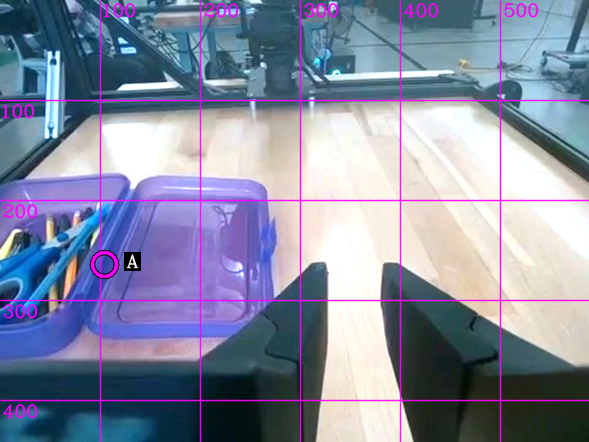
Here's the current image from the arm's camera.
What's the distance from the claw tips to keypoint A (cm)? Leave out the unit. 29.0
